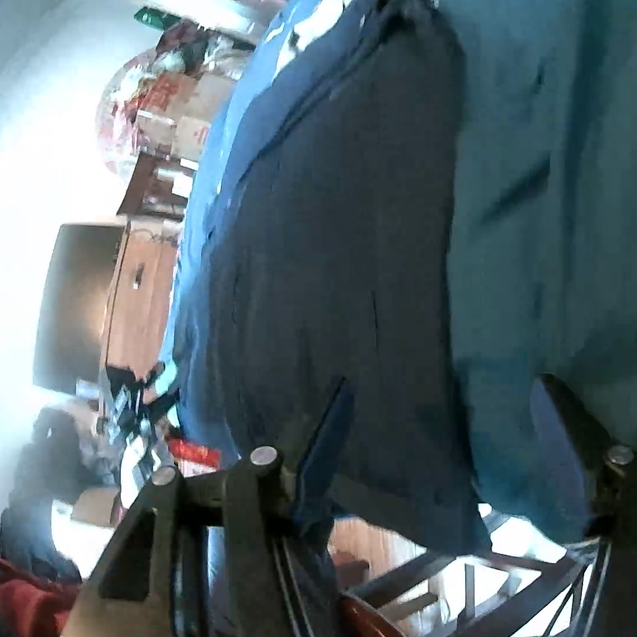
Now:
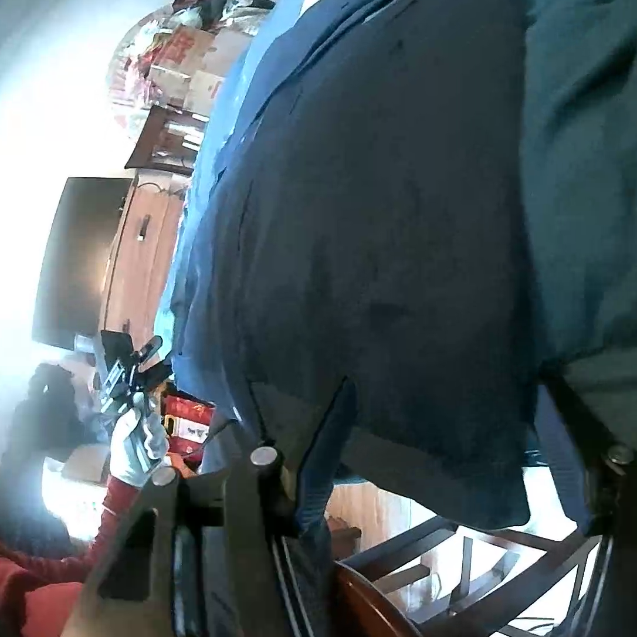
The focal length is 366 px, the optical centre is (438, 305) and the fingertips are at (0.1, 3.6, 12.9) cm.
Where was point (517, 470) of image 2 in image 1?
[473, 506]
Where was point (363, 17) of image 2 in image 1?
[330, 90]
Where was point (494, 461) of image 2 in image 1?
[454, 499]
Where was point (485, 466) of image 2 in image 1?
[447, 503]
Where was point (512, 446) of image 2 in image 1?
[466, 487]
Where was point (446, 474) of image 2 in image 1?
[418, 511]
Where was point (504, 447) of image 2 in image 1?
[460, 489]
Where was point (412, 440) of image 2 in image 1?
[386, 486]
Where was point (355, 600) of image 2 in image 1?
[360, 625]
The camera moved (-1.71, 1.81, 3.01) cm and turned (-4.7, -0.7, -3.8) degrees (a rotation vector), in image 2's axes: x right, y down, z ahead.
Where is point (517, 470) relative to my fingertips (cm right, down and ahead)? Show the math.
Same point in image 1: (473, 506)
Lens distortion: large, but it mostly cancels out here
With the camera's turn undone = (473, 506) rotated by (4.7, 0.7, 3.8) degrees = (464, 471)
Parallax in x = 464 - 517 = -53 px
Pixels from centre = 464 - 438 = 26 px
Depth = (focal length * move right - pixels from centre * move ahead) / parallax = (366 * (-1.71) - 26 * 3.01) / (-53) = (-625.86 - 78.26) / (-53) = -704.12 / (-53) = 13.3 cm
Right of the camera ≈ 3.1 cm
Down from the camera ≈ 6.5 cm
From the fingertips = (right, down, depth) - fingertips = (3.1, 6.5, 13.3) - (0.1, 3.6, 12.9) = (3.0, 2.9, 0.4) cm
Would the fingertips close on that exact spot? no
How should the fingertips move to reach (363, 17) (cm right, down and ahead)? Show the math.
Same point in image 1: (330, 90)
Lens distortion: too large to triangulate
Depth by eye ≈ 20.5 cm
Right of the camera ≈ -5.6 cm
Down from the camera ≈ -21.4 cm
From the fingertips = (right, down, depth) - fingertips = (-5.6, -21.4, 20.5) - (0.1, 3.6, 12.9) = (-5.7, -25.0, 7.6) cm
Would the fingertips close on that exact spot? no
